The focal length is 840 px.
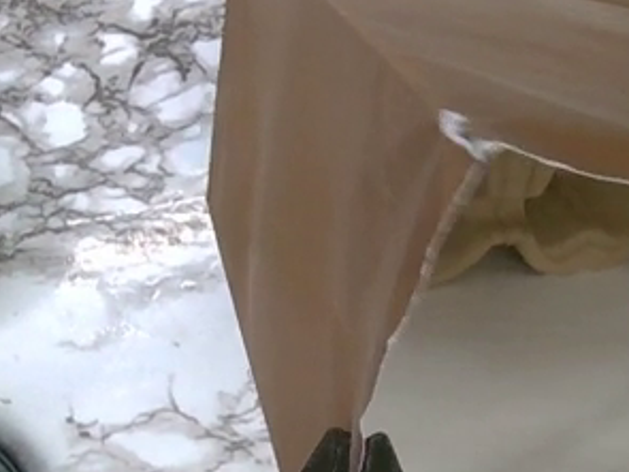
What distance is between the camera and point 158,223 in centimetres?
42.4

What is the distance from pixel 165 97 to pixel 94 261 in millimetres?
87

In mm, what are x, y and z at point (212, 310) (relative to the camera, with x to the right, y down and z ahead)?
(-51, 38, 423)

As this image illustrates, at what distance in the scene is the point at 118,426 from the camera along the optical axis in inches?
16.77

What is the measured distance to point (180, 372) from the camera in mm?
424

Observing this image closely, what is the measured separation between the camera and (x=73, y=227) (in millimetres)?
426

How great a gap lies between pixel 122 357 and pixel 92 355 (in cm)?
1.5

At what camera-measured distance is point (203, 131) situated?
42.3cm

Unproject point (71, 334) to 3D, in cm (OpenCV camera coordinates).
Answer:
(-12.1, 5.0, 42.7)

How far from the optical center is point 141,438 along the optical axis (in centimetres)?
42.6

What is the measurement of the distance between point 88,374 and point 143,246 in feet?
0.23

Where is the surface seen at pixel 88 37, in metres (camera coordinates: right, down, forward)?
(-0.107, -0.093, 0.425)

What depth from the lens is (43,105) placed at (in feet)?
1.40

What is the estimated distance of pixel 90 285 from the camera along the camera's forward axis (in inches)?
16.77

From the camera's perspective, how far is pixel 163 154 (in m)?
0.42
